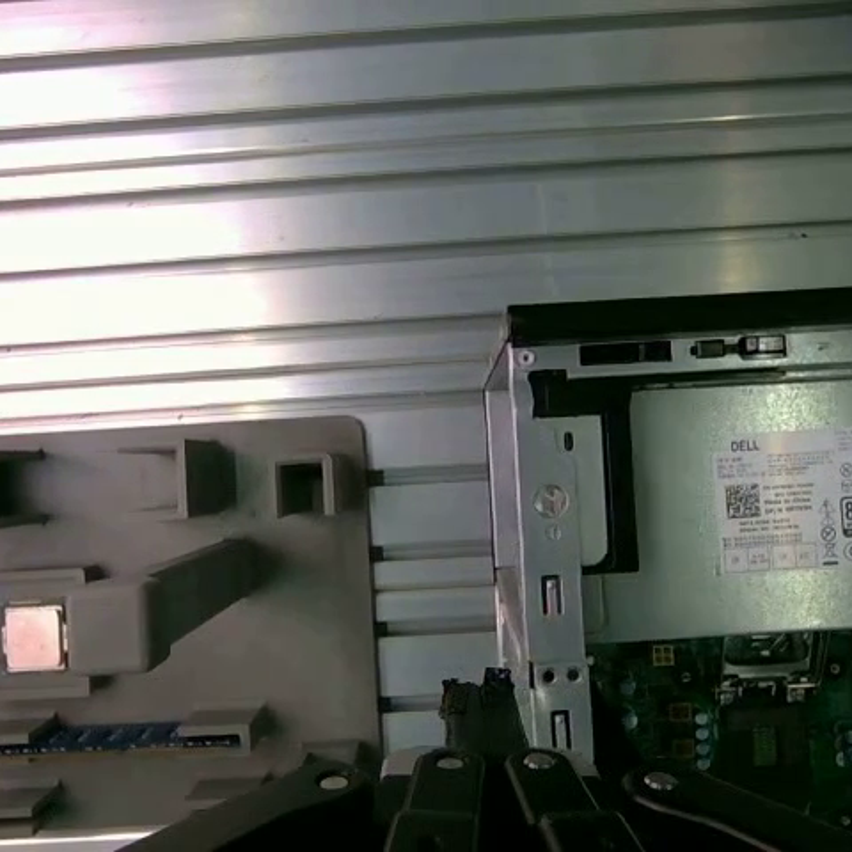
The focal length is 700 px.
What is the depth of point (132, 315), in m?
0.38
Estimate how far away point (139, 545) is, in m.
0.37
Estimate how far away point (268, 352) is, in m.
0.38
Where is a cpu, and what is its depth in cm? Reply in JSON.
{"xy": [36, 636], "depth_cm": 35.4}
